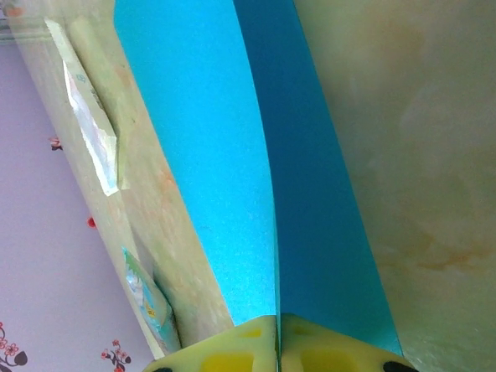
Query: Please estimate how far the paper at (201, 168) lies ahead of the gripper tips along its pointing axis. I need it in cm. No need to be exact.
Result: Approximately 5 centimetres.
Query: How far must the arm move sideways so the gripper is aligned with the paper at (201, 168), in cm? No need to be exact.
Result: 3 centimetres left, roughly.
